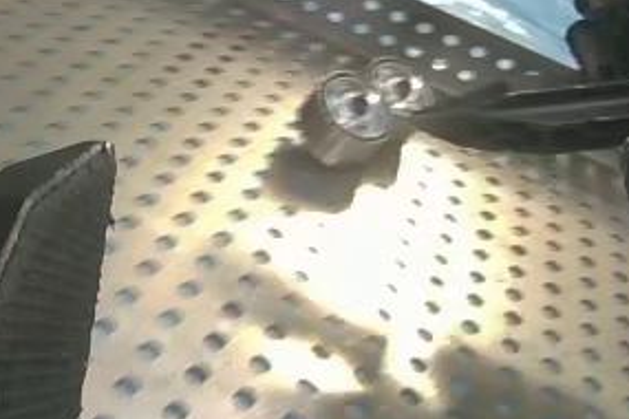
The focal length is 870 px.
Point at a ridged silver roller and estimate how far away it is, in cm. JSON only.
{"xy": [345, 120], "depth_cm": 34.1}
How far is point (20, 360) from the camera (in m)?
0.073
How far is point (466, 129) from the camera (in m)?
0.304
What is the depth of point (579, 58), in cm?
31.5
